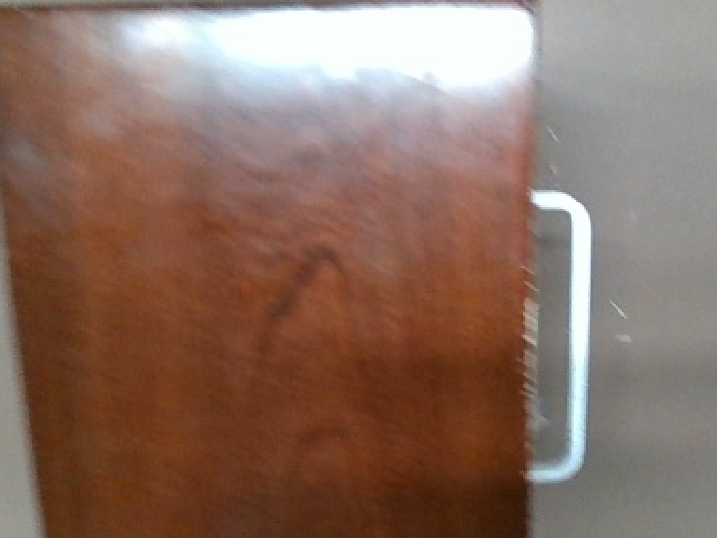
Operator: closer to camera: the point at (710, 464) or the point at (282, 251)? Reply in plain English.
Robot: The point at (282, 251), it seems.
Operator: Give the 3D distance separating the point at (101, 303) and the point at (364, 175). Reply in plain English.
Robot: About 5.6 in, straight-line.
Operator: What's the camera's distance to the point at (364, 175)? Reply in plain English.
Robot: 13.8 in.
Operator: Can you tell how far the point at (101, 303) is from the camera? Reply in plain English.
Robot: Roughly 14.7 in.
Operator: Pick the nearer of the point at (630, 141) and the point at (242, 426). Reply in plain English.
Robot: The point at (242, 426) is the nearer one.
